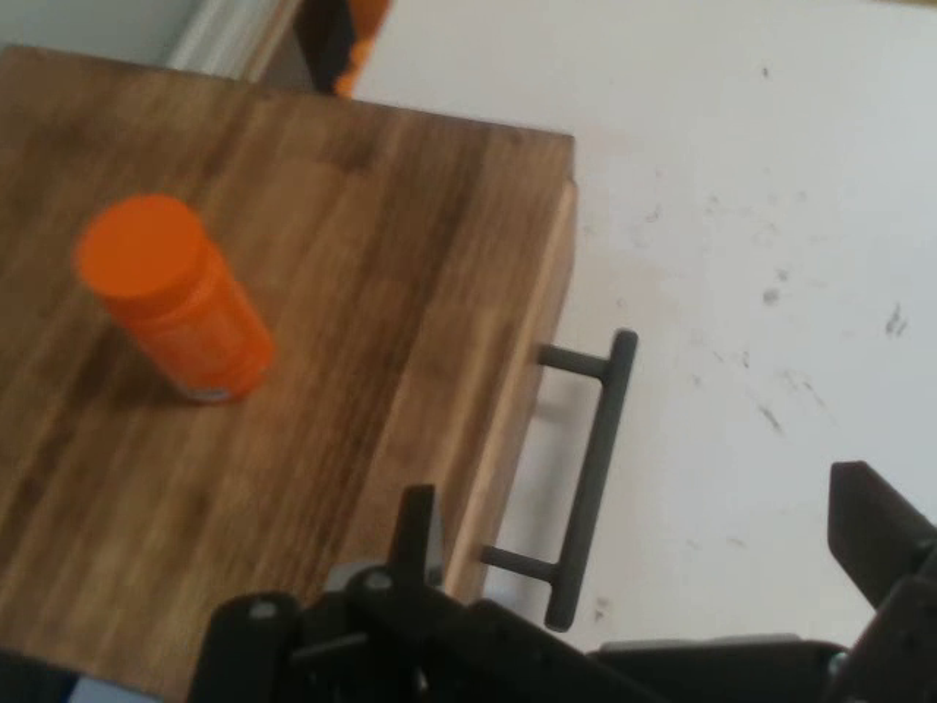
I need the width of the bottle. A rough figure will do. 0.05 m
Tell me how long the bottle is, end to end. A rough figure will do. 0.11 m
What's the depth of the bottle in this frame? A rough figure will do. 0.37 m
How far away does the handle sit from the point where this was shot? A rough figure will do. 0.47 m
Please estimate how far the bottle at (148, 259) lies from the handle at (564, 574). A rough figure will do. 0.26 m
